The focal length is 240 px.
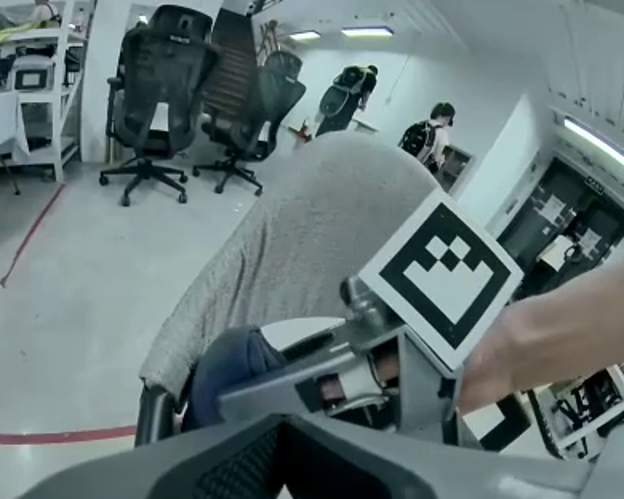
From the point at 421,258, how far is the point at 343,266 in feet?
0.785

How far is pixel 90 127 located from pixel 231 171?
4.185 feet

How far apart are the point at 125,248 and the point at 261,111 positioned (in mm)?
1374

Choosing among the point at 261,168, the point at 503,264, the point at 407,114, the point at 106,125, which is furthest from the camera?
the point at 407,114

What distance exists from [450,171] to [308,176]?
326.8 centimetres

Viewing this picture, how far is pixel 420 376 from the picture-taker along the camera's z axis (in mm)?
102

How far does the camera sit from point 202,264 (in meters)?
1.150

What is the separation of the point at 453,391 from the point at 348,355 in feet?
0.185

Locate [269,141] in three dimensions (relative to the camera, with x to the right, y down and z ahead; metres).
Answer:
(-0.327, -0.893, 1.943)

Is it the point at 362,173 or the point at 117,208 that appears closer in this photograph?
the point at 362,173

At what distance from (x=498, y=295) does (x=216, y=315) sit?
0.675 ft

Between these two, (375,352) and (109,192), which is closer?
(375,352)

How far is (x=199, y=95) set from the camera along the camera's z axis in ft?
4.199

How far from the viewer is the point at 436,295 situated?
107 mm

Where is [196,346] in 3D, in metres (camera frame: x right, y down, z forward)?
(-0.087, 0.071, 0.159)

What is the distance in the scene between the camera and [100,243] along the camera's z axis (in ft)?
3.127

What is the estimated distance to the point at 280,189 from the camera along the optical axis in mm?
248

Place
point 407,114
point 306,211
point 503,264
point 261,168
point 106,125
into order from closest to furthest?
1. point 503,264
2. point 306,211
3. point 106,125
4. point 261,168
5. point 407,114

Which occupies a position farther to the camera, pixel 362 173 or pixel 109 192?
pixel 109 192

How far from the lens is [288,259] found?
0.295m

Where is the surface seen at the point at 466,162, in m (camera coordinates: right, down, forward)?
(1.851, -1.096, 2.734)

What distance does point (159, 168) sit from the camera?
1.620 meters

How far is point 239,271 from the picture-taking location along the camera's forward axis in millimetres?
222
